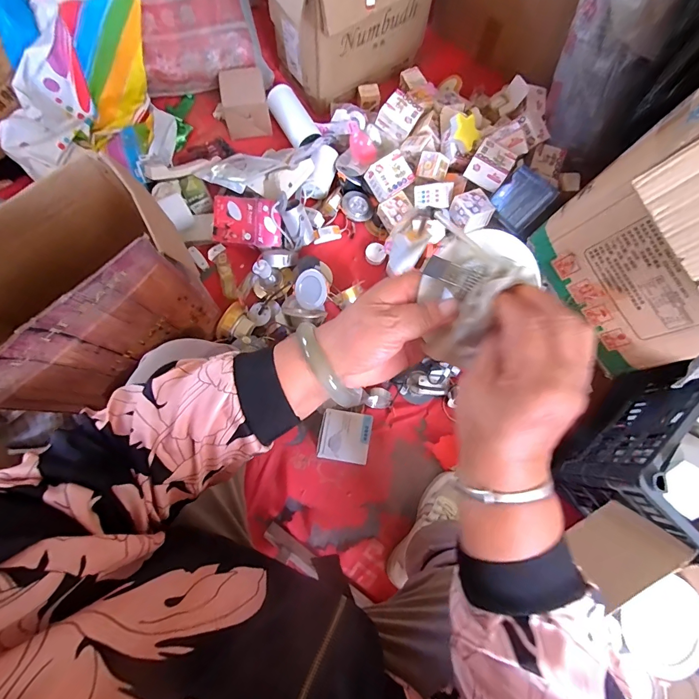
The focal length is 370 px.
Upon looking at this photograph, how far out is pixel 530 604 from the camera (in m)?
0.231

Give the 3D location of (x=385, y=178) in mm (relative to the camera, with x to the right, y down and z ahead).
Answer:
(81, -385, 840)

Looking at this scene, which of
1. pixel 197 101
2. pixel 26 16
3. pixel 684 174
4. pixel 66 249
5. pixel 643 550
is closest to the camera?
pixel 684 174

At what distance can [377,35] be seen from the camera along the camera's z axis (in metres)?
0.912

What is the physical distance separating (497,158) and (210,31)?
28.85 inches

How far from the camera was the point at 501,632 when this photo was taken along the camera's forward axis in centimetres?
23.6

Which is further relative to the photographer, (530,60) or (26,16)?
(530,60)

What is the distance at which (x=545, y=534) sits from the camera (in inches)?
9.48

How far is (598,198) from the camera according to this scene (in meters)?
0.620

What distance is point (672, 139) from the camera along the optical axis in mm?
521

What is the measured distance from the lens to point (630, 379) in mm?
789

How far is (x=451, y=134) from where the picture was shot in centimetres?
83.8

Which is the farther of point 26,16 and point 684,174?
point 26,16

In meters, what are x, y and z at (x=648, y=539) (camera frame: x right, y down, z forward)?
(0.463, 0.294, 0.575)

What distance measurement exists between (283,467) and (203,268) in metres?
0.504

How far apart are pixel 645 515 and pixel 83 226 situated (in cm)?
107.7

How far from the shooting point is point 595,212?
2.038 ft

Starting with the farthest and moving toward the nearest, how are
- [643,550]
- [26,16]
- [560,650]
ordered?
[26,16] → [643,550] → [560,650]

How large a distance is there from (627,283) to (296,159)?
0.725 m

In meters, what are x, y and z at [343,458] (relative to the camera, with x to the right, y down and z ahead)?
(-0.011, 0.213, 0.722)

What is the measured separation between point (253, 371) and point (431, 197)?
27.30 inches

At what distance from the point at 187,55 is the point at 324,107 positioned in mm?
345

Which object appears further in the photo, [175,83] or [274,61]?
[274,61]
